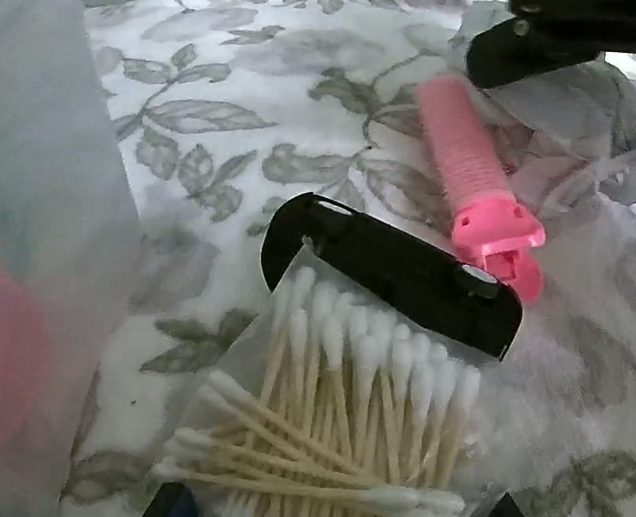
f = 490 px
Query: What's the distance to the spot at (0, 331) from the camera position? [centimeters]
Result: ~9.1cm
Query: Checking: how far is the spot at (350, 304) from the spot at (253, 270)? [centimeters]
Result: ~4.9cm
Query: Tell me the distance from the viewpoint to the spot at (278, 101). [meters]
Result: ~0.216m
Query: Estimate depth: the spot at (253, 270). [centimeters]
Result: ~15.8cm
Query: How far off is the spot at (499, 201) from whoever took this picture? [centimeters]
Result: ~14.5cm
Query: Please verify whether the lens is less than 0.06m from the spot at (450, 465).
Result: no
